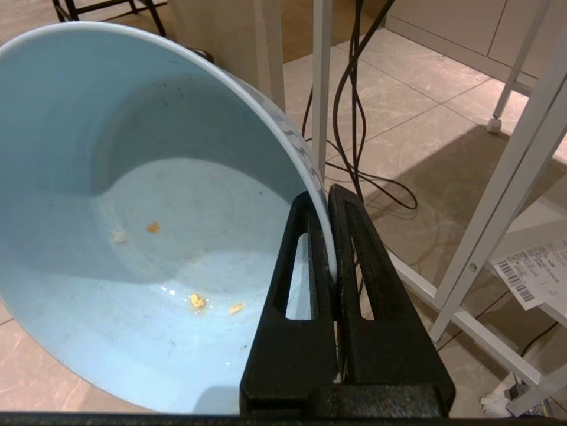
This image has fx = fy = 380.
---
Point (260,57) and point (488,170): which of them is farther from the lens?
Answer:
It would be point (488,170).
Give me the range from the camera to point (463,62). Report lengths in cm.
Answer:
Maybe 154.5cm.
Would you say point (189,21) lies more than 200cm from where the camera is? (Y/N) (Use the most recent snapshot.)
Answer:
N
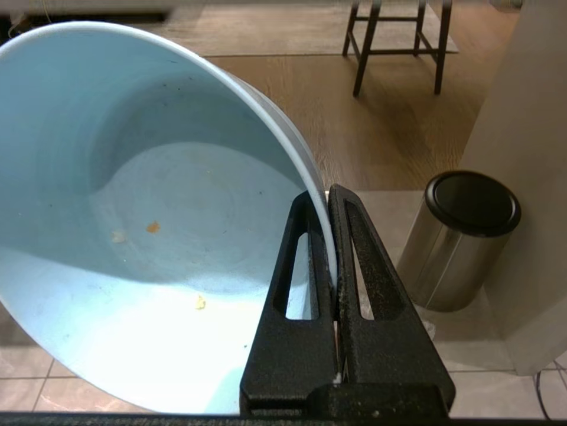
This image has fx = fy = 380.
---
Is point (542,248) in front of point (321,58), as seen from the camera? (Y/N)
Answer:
Y
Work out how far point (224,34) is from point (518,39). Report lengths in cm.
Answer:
About 180.6cm.
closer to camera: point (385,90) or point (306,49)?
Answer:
Point (385,90) is nearer.
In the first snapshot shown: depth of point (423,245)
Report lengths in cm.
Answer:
94.9cm from the camera.
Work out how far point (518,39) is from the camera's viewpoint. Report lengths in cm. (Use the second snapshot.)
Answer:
85.9cm or so.
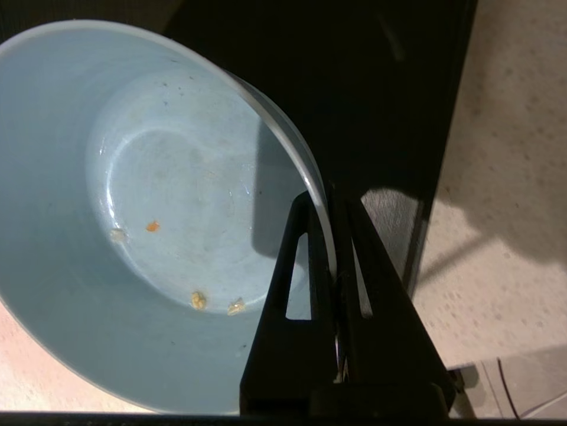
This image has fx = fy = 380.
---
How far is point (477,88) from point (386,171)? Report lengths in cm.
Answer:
Roughly 5.7cm in a straight line.
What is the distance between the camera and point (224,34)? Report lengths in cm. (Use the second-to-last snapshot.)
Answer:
About 228.0cm from the camera.
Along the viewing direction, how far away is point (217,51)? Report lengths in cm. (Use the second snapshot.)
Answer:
I'd estimate 211.3cm.
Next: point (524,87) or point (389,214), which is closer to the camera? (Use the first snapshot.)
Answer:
Point (389,214), I think.
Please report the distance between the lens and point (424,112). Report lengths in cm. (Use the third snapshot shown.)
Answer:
It's 18.1cm away.
